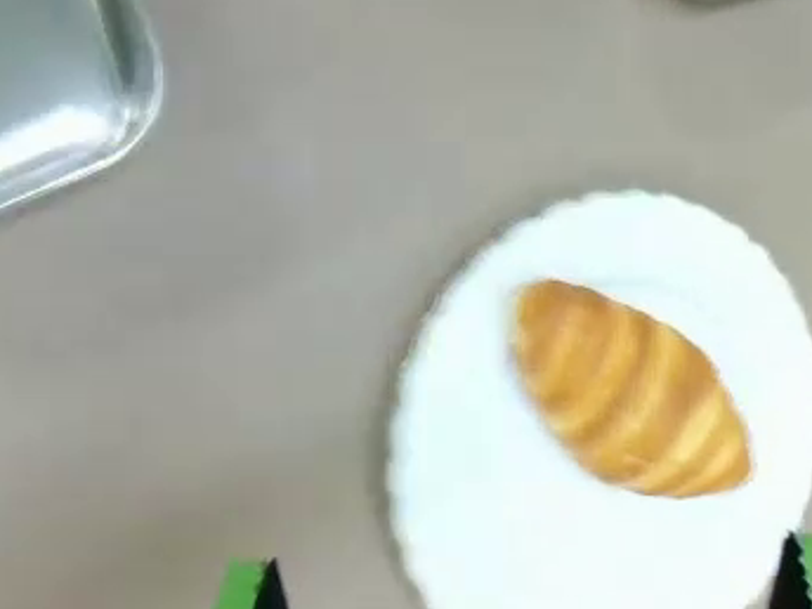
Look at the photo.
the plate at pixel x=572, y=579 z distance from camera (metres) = 0.368
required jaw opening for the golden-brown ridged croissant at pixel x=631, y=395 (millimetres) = 67
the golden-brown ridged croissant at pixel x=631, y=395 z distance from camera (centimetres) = 33.1
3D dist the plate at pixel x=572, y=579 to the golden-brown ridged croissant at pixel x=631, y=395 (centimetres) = 9.4
